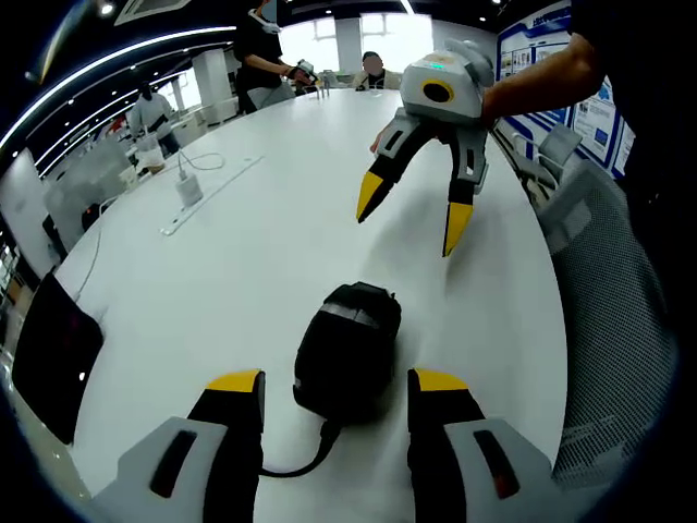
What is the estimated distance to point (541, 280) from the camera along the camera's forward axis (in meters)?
0.214

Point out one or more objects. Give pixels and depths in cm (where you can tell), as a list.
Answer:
- tape measure (349,347): 10.5 cm
- grey mesh chair (610,328)

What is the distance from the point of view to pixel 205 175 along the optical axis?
471 mm

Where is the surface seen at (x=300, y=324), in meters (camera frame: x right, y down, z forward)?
(-0.040, 0.054, 0.207)

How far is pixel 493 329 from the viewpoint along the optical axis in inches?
7.30

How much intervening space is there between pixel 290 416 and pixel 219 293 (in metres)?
0.156

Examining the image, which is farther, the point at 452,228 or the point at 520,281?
the point at 520,281

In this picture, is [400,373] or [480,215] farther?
[480,215]

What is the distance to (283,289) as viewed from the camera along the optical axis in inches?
9.22

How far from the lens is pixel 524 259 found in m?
0.238

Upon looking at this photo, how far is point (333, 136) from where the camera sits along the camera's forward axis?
21.68 inches

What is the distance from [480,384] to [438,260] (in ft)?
0.466

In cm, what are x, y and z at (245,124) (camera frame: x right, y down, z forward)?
(-44.0, -63.7, 83.2)

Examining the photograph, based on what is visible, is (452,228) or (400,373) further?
(452,228)

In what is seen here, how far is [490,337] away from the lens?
0.181 metres

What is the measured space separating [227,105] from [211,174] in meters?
5.594

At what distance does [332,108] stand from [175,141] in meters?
2.405

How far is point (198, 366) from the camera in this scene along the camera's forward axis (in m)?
0.177
